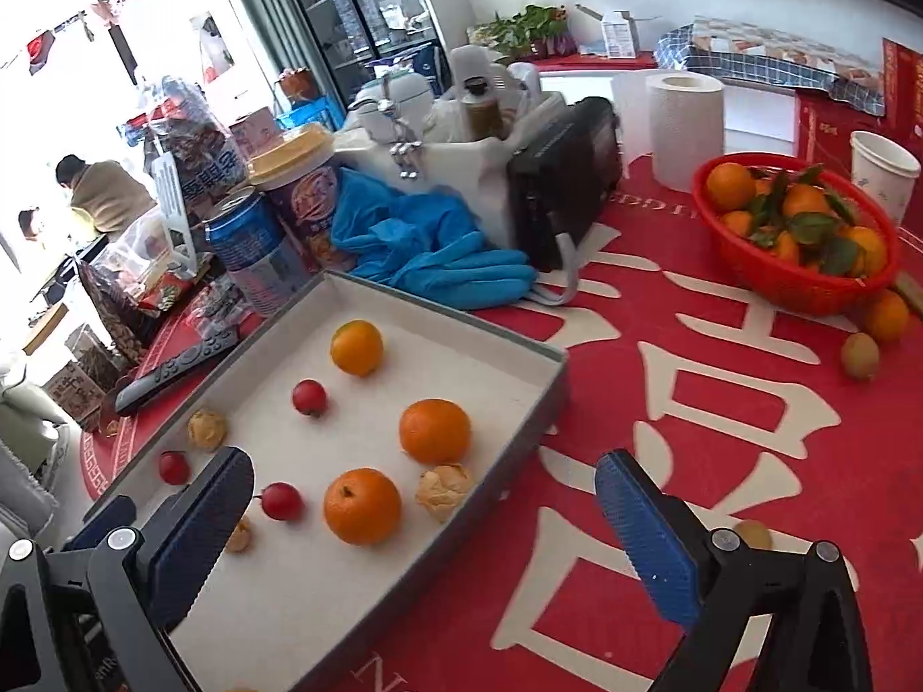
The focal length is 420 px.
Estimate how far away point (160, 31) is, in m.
2.331
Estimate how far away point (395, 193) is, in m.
0.333
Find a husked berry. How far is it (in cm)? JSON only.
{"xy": [443, 491], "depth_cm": 17.1}
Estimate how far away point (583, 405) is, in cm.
20.9
